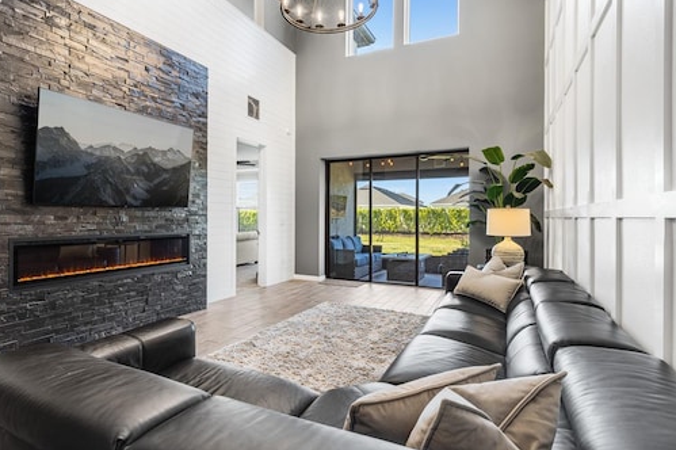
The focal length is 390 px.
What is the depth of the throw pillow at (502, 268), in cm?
348.4
